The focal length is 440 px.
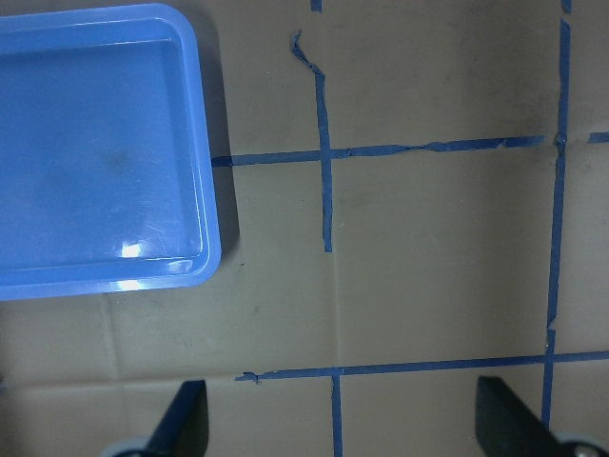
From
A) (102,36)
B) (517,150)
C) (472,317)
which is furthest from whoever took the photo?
(472,317)

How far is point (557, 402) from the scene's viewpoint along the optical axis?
0.505 m

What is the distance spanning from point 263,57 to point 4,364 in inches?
17.50

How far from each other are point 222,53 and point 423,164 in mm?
228

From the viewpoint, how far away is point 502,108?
1.441 ft

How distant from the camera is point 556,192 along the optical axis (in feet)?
1.497

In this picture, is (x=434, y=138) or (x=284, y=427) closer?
(x=434, y=138)

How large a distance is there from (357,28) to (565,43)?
205 mm

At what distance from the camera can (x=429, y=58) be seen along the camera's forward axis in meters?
0.429

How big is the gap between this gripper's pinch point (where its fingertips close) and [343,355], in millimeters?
344

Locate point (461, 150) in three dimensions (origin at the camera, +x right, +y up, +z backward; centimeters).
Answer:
(15.4, 7.6, -44.7)

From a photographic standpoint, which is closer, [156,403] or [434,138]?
[434,138]

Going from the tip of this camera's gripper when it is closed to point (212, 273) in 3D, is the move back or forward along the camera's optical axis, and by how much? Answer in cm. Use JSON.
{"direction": "forward", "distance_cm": 28.1}

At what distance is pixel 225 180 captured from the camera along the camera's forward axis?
0.453m

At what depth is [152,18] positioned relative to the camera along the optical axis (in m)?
0.391

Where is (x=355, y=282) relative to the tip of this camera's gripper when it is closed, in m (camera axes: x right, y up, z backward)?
(0.038, -0.001, -0.316)

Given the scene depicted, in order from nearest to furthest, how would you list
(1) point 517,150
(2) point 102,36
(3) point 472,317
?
(2) point 102,36 → (1) point 517,150 → (3) point 472,317

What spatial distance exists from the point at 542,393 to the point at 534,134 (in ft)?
0.963

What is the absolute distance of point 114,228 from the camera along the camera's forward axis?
0.461 meters

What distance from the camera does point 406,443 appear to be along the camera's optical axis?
0.514m

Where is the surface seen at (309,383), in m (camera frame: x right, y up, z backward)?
(-0.001, -0.179, -0.499)

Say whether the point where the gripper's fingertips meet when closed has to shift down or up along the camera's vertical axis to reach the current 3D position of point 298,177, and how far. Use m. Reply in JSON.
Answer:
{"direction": "up", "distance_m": 0.109}

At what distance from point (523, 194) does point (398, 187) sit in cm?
13.1

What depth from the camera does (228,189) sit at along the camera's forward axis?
455 mm

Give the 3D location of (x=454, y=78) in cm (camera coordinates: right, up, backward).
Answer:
(14.2, 14.5, -43.3)

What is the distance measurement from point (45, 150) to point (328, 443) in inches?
17.54

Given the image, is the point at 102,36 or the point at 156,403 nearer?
the point at 102,36
